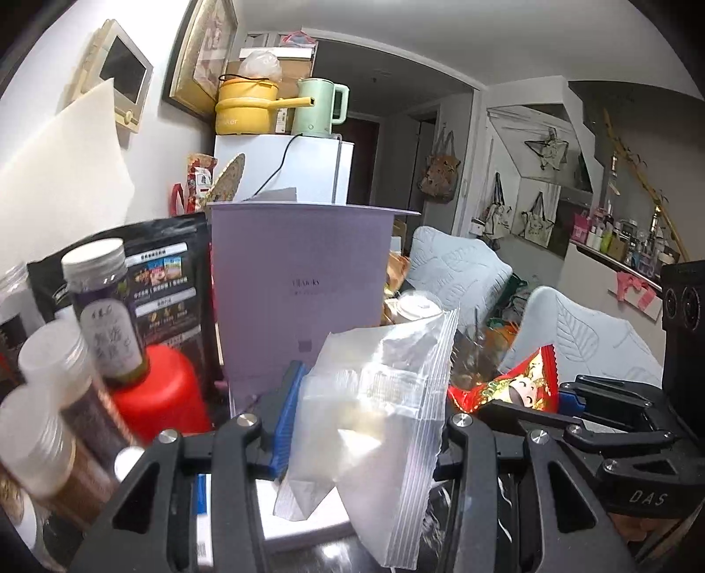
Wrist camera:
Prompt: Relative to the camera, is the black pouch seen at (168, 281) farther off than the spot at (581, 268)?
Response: No

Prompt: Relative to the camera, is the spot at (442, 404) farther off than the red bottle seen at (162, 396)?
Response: No

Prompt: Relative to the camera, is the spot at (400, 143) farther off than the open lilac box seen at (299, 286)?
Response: Yes

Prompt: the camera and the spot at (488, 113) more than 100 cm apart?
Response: Yes

